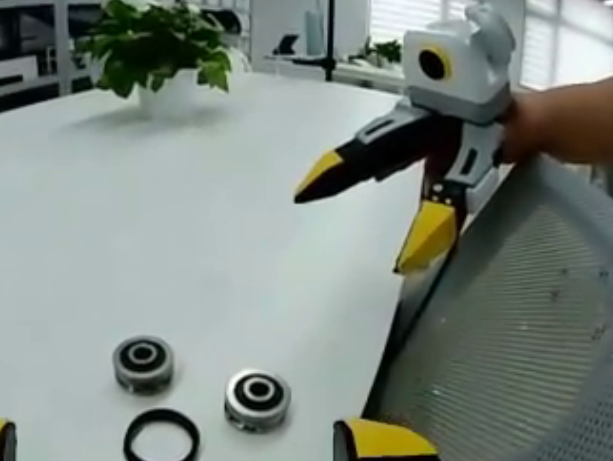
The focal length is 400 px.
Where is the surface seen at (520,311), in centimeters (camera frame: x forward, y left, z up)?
(23.7, -14.5, -5.0)

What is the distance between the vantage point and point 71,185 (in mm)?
516

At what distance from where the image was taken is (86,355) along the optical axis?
25.7cm

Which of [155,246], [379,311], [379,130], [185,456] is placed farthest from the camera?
[155,246]

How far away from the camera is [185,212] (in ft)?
1.59

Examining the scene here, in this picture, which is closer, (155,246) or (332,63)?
(155,246)

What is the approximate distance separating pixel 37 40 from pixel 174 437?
9.810 feet

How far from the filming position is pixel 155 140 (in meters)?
0.74

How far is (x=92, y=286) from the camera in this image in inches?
12.95

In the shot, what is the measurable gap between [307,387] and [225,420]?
65mm

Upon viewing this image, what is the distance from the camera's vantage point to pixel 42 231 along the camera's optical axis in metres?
0.40

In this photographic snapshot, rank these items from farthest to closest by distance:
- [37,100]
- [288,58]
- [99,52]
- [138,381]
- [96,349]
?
[37,100]
[288,58]
[99,52]
[96,349]
[138,381]

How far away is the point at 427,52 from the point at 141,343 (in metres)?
0.28

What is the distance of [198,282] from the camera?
0.36 meters

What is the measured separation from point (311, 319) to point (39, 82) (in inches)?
98.50

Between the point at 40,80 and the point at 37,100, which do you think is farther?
the point at 37,100

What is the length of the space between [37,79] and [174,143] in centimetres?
199.2

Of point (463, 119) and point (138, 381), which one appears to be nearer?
point (138, 381)

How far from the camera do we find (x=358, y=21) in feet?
15.76

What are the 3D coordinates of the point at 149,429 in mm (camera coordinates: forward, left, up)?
(217, 92, -126)

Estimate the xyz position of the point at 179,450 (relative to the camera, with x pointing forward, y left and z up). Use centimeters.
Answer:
(21.0, 6.9, -13.4)

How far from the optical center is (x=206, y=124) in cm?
87.2

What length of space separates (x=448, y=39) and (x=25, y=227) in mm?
477
